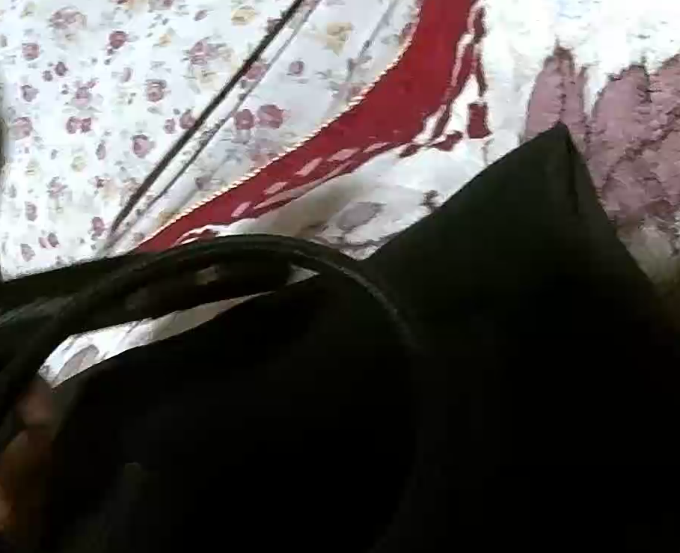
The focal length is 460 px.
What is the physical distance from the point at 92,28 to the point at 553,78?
518 millimetres

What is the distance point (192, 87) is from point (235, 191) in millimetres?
119

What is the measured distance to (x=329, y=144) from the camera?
0.367 m

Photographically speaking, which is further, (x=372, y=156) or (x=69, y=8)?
(x=69, y=8)

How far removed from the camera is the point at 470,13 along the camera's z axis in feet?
0.785

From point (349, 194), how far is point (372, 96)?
152 mm

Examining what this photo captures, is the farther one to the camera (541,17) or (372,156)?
(372,156)

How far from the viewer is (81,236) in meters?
0.504

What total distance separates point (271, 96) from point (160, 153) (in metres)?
0.132

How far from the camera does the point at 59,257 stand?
52.5cm

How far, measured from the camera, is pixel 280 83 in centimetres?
39.9

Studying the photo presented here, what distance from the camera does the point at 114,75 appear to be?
44.9 cm

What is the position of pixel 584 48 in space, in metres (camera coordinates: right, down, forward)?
(0.083, -0.080, 0.127)

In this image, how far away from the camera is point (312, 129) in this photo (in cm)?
41.5

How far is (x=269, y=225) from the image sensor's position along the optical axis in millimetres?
289

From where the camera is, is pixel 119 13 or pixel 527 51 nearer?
pixel 527 51

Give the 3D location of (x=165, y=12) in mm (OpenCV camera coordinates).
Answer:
(-182, -301, 425)
